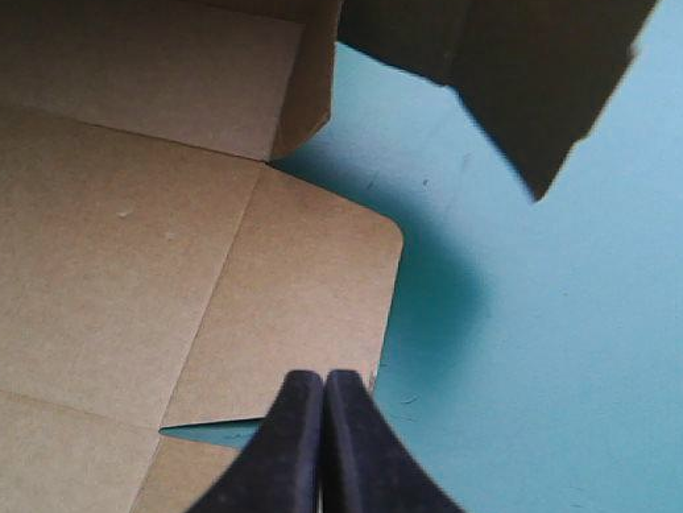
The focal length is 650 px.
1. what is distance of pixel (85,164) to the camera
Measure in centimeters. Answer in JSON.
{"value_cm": 39.7}
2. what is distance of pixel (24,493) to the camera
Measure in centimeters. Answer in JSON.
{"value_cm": 28.1}
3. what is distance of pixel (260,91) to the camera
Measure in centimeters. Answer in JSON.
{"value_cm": 44.1}
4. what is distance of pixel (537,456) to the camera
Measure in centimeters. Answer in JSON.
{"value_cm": 32.7}
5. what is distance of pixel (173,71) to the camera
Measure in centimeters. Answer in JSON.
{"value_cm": 44.2}
